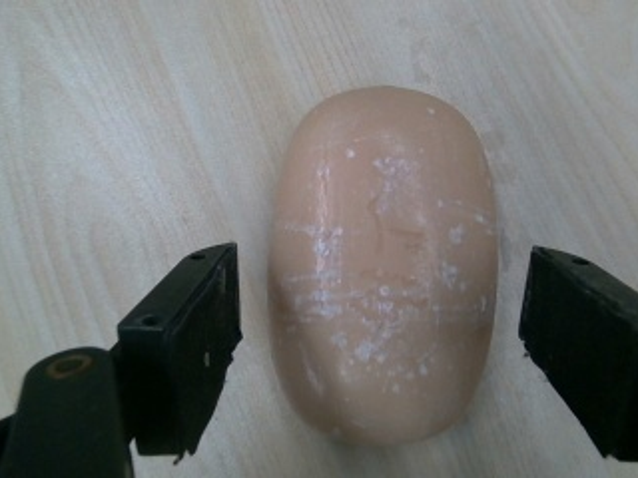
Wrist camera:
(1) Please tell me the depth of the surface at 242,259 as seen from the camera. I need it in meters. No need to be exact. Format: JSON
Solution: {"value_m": 0.13}
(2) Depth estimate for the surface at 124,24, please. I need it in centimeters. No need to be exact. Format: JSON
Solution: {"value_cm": 13}
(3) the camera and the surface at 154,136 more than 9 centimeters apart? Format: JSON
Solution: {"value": true}
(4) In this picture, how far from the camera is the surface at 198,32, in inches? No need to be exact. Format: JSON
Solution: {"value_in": 5}
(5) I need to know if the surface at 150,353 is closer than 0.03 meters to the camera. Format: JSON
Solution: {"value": false}
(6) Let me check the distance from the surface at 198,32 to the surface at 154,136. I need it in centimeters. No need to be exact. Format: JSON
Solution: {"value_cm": 3}
